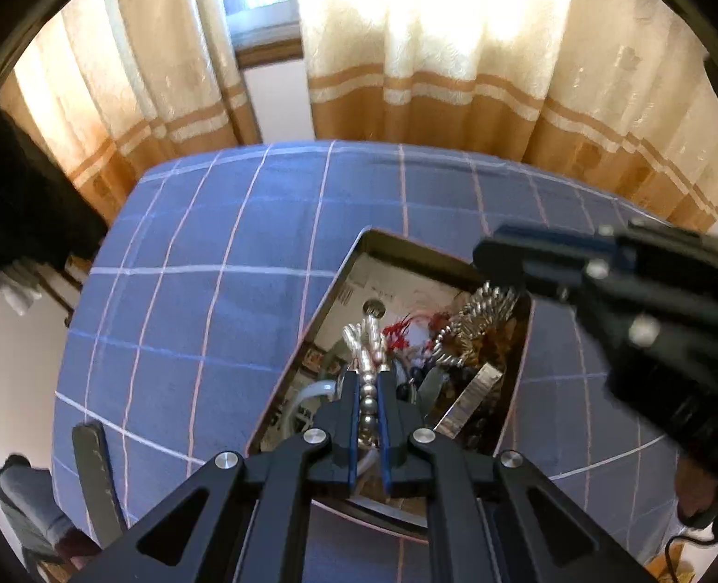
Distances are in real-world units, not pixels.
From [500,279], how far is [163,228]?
37.1cm

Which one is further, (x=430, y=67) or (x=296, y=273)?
(x=430, y=67)

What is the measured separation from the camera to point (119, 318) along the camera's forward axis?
0.789 feet

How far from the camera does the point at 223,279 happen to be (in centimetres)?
25.6

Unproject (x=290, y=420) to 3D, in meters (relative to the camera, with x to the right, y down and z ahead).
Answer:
(-0.049, 0.092, 0.186)

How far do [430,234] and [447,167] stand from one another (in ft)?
0.369

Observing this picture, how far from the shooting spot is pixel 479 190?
0.303 m

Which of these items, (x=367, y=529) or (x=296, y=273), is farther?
(x=296, y=273)

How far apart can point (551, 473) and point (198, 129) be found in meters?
0.839

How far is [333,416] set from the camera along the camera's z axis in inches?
3.64

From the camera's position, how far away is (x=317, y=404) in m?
0.201

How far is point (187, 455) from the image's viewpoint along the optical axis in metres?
0.180

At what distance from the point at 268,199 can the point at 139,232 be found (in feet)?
0.646

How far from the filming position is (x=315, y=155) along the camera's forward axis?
0.332 meters

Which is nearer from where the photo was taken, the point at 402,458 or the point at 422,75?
the point at 402,458

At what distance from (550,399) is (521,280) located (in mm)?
187

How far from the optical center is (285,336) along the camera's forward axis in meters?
0.229

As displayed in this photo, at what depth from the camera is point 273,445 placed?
7.06 inches

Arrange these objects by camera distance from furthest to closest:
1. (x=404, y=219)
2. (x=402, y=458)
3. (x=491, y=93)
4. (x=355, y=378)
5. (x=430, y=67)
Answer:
1. (x=491, y=93)
2. (x=430, y=67)
3. (x=404, y=219)
4. (x=355, y=378)
5. (x=402, y=458)

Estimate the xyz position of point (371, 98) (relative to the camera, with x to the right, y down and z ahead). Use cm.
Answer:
(2.7, -47.7, 58.4)

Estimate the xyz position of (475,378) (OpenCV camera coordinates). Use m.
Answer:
(0.078, 0.058, 0.174)

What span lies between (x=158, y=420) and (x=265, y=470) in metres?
0.212

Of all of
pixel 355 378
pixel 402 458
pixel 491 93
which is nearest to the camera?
pixel 402 458
